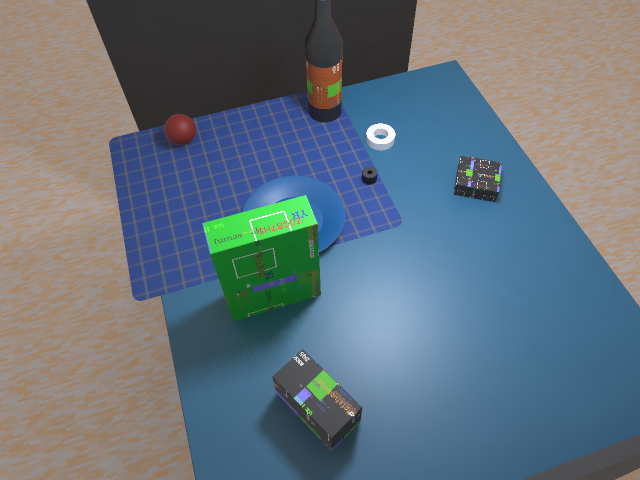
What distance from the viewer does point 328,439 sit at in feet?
2.601

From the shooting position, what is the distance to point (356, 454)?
83.1cm

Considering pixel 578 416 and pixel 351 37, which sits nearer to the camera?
pixel 578 416

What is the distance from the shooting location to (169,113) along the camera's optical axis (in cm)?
152.4

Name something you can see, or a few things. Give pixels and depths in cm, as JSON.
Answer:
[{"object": "box", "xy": [317, 399], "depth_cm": 80.3}]

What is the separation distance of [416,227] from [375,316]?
212 millimetres

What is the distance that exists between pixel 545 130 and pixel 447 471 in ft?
5.963

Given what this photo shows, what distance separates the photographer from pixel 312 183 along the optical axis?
1.113m

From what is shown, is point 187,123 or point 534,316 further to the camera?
point 187,123

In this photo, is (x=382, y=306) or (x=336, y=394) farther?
(x=382, y=306)

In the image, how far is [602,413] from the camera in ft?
2.815

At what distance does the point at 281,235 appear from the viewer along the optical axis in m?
0.799

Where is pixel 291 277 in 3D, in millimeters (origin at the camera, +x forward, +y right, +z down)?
(903, -47, 62)

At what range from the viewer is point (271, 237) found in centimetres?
79.5

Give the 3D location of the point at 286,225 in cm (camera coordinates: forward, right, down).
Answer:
(80.4, -4.9, -2.1)

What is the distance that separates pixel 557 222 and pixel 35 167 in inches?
78.72

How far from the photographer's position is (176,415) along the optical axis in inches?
64.41

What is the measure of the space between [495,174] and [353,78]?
0.694 metres
